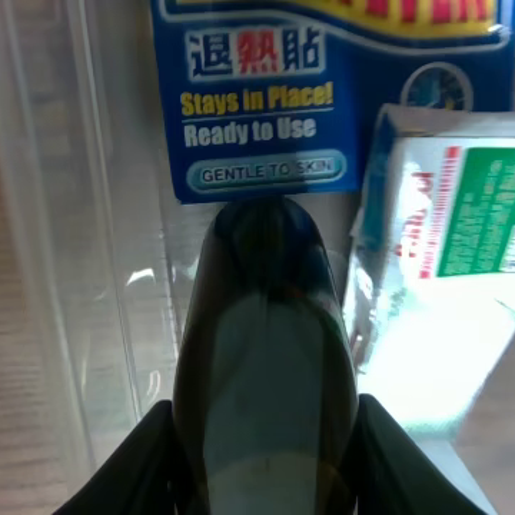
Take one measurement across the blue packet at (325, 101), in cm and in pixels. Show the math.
True span ≈ 9.9 cm
Edges: (162, 101), (511, 101)
Apparent span = 511 − 162 = 349 px
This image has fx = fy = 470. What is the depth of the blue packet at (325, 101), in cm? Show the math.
Depth = focal length × true span ÷ apparent span = 470 × 9.9 ÷ 349 = 13.3 cm
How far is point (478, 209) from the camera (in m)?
0.11
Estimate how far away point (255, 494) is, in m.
0.07
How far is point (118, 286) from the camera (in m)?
0.17
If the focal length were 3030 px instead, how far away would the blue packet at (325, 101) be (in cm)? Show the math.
Depth = focal length × true span ÷ apparent span = 3030 × 9.9 ÷ 349 = 86.0 cm
